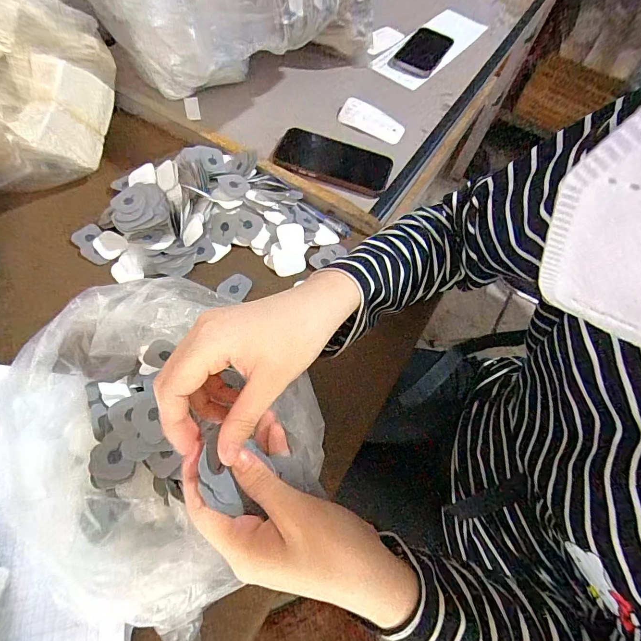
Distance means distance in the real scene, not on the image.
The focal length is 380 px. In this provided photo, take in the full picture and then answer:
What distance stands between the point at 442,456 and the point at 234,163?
1.532ft

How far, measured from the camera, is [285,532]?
0.707 feet

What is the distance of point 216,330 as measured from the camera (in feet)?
0.740

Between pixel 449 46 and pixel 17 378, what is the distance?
0.872 meters

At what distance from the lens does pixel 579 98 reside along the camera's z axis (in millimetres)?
1387

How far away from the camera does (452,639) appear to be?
219 mm

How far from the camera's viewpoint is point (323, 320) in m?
0.262

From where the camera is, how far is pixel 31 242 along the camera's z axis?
1.505 feet

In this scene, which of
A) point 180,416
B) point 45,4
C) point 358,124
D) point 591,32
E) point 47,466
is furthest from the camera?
point 591,32

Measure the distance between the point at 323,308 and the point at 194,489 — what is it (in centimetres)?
13.8

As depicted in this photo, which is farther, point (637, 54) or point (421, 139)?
point (637, 54)

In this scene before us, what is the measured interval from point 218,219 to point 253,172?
9.1cm

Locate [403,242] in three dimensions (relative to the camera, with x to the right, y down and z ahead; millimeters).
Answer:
(75, -70, 346)

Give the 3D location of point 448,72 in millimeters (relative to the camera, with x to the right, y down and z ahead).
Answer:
(231, -447, 700)

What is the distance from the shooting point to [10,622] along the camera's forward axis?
0.918ft

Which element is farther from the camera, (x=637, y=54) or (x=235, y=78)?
(x=637, y=54)

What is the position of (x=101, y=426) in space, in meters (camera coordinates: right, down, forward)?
(-0.192, 0.093, 0.333)

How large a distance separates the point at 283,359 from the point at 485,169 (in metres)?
1.627

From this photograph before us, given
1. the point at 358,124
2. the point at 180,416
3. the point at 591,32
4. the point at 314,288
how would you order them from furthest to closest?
the point at 591,32, the point at 358,124, the point at 314,288, the point at 180,416

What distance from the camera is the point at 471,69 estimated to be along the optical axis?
709 mm

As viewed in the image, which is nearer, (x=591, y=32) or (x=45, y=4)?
(x=45, y=4)

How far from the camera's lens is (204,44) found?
1.503 ft

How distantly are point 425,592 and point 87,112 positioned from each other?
0.604 metres
